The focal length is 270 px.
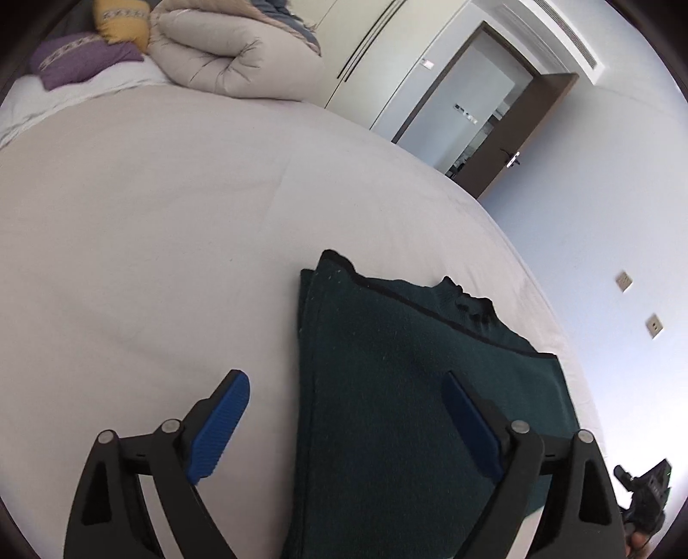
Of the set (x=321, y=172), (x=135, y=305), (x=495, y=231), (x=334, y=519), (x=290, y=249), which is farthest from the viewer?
(x=495, y=231)

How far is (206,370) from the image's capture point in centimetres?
13.6

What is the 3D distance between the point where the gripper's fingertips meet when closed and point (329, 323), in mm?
68

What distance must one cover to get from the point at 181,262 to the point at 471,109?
3.816m

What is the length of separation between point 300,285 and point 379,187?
0.385 metres

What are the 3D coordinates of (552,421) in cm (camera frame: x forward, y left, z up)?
(26.3, -30.8, -18.8)

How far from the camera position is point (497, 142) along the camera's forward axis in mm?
1864

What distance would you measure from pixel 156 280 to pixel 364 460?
182 millimetres

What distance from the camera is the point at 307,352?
0.561 feet

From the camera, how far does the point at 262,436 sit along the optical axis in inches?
5.09

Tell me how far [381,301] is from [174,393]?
0.180m

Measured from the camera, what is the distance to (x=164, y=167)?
8.88 inches

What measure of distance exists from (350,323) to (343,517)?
0.461 feet

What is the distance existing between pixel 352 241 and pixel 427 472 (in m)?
0.256

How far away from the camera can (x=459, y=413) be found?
9.1cm

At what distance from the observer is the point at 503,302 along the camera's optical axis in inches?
18.10

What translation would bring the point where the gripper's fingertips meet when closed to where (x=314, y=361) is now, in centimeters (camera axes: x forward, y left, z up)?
(3.8, 1.9, -0.9)

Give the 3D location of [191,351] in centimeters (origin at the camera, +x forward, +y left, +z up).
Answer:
(13.8, 9.3, -3.4)

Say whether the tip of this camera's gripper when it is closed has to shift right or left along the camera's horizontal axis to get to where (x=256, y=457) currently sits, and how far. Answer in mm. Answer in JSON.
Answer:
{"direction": "left", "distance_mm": 48}

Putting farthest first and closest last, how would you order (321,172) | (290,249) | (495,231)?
(495,231) → (321,172) → (290,249)

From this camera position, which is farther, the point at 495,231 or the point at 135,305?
the point at 495,231

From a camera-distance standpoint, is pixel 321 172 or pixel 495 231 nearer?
pixel 321 172

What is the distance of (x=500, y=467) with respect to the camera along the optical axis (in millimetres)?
55

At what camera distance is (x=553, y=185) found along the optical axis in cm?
139.7

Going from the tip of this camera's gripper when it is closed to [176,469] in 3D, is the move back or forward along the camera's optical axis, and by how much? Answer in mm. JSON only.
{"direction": "back", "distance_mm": 82}

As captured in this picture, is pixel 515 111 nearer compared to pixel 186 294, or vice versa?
pixel 186 294

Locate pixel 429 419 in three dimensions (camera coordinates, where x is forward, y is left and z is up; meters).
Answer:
(0.176, -0.064, -0.095)
